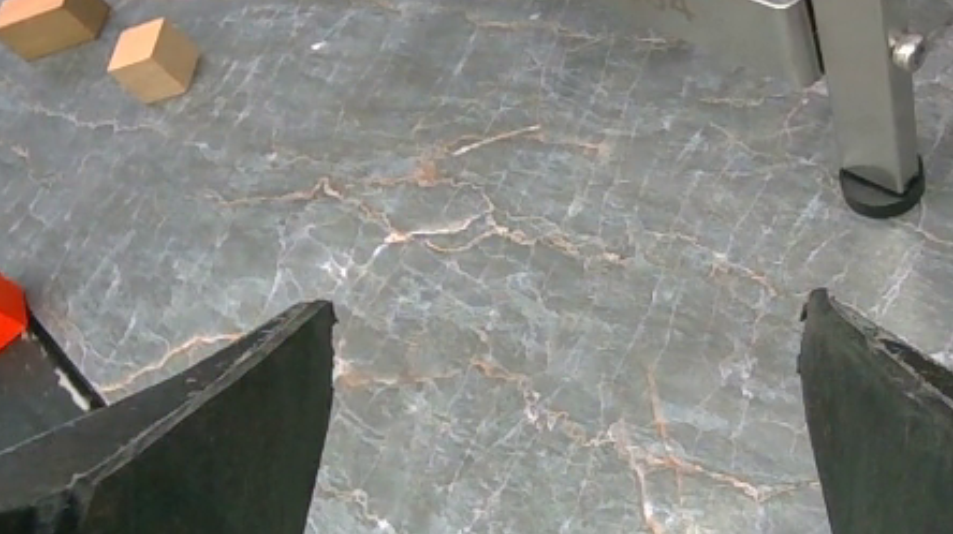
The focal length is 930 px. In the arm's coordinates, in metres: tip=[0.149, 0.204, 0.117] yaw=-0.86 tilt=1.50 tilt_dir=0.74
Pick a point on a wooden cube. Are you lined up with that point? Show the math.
Wooden cube: at (52, 18)
Where the gripper would land if lowered vertically: (726, 515)
Offset right in the image ≈ -0.316 m
Offset up in the image ≈ 0.277 m
Image right, in the arm's axes = (cos(yaw), sin(yaw)) = (cos(-0.86), sin(-0.86)) = (0.652, -0.758)
Image up, in the arm's axes = (-sin(yaw), cos(yaw)) = (0.758, 0.652)
Move = offset right × image right + offset up × image up = -0.316 × (0.652, -0.758) + 0.277 × (0.758, 0.652) = (0.004, 0.420) m
New position = tip + move = (0.149, 0.204) + (0.004, 0.420) = (0.153, 0.624) m
Length of the move = √(0.004² + 0.420²) = 0.420 m
Lined up (within 0.02 m)? 0.420 ≥ 0.02, so no
